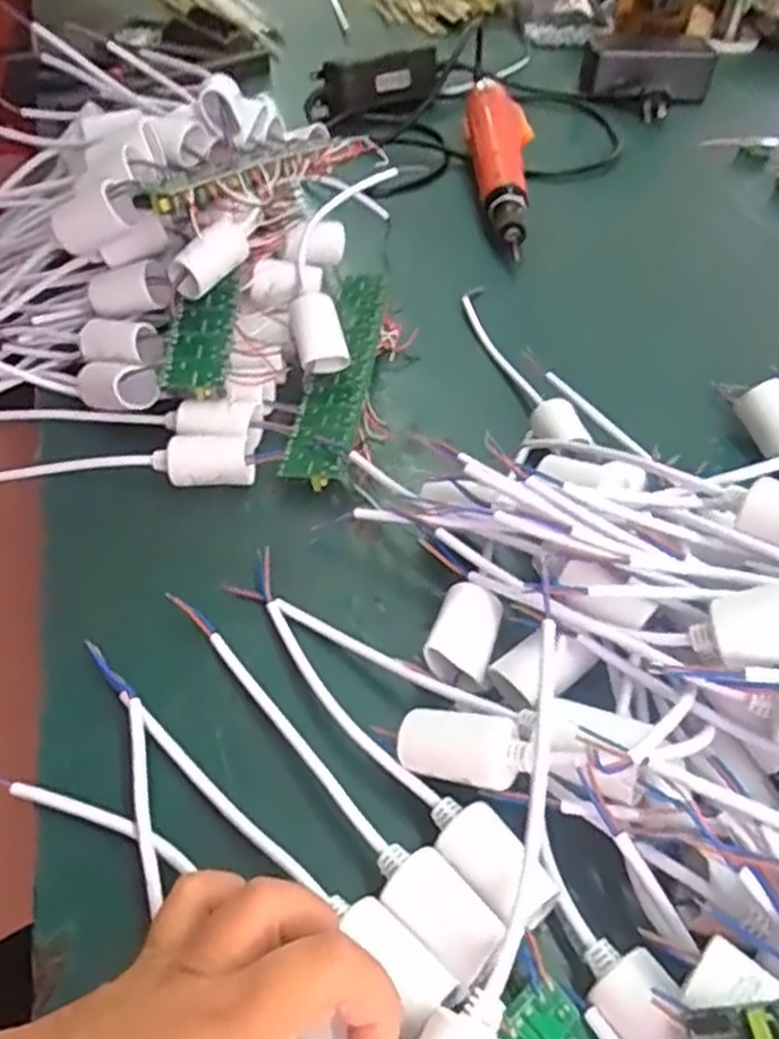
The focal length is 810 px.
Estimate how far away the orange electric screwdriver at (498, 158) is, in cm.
70.3
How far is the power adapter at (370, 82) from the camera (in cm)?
81.3
